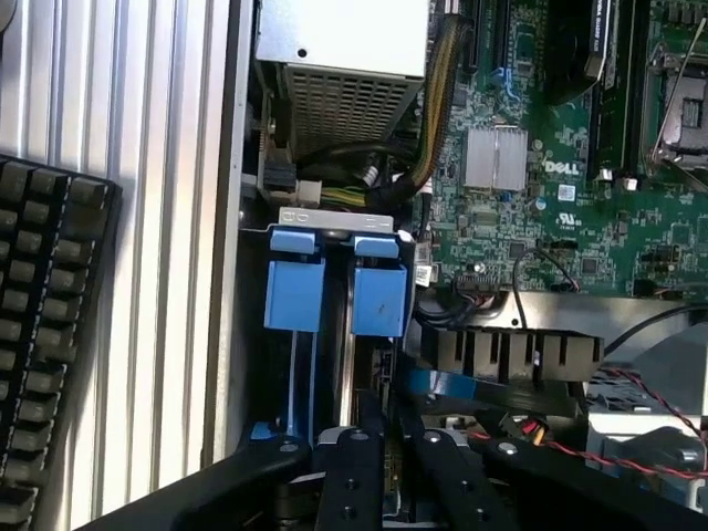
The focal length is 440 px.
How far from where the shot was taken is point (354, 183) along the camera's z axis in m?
0.313

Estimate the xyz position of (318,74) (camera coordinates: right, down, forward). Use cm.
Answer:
(-1.3, -7.4, 16.4)

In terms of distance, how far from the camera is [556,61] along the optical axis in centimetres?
28.3

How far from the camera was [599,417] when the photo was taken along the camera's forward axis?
0.245 metres

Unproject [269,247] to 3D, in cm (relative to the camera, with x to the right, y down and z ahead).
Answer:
(-3.4, -0.9, 17.6)

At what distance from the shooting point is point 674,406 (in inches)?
10.44

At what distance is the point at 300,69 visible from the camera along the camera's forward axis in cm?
15.9

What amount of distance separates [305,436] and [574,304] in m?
0.239

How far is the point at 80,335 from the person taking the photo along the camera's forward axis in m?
0.297

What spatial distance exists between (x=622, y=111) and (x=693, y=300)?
0.525ft

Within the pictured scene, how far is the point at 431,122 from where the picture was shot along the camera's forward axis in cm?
23.4

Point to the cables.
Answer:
[427, 89]

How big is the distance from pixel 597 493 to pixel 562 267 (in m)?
0.253

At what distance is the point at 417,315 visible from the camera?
30.8 centimetres

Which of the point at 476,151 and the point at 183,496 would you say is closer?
the point at 183,496

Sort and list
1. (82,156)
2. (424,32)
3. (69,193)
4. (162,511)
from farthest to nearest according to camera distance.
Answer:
(82,156), (69,193), (424,32), (162,511)

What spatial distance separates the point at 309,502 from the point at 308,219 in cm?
10.3

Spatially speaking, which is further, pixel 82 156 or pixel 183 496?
pixel 82 156
